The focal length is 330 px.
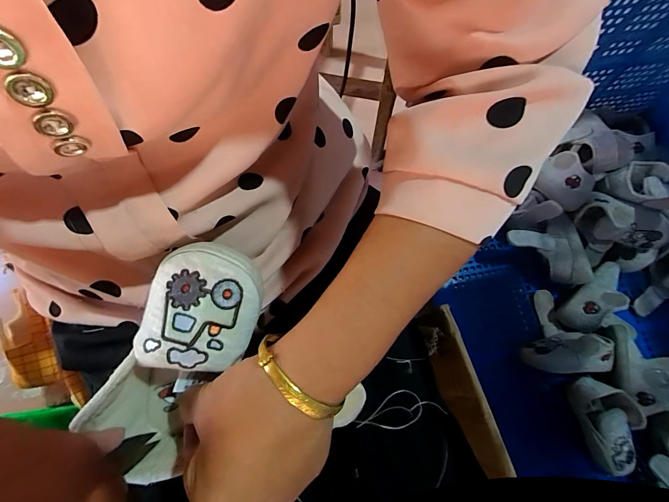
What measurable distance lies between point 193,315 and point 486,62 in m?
0.20

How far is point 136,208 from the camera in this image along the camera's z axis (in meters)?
0.19

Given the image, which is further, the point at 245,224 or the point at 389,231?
the point at 245,224

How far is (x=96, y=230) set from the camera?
0.596 feet

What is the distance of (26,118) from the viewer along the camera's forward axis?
4.67 inches

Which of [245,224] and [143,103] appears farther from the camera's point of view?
[245,224]

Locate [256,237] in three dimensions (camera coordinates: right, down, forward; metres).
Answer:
(-0.061, -0.010, 0.258)

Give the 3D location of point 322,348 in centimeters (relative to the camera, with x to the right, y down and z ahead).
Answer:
(-0.5, 4.4, 15.0)

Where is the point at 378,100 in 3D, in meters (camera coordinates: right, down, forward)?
(0.079, -0.270, 0.595)

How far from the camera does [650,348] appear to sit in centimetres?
62.4

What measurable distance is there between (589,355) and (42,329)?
30.73 inches

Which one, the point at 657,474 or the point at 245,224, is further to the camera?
the point at 657,474

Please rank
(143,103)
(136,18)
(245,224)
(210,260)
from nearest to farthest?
1. (136,18)
2. (143,103)
3. (210,260)
4. (245,224)

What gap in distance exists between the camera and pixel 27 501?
5.08 inches

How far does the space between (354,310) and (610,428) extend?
655 mm

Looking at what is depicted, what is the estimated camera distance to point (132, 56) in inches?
4.93

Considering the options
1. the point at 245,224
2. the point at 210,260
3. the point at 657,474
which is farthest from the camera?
the point at 657,474

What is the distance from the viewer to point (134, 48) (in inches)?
4.86

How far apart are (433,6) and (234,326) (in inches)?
7.56

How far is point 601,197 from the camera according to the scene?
604mm

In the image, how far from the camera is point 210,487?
159mm

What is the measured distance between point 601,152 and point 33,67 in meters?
0.78

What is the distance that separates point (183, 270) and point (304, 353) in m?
0.09
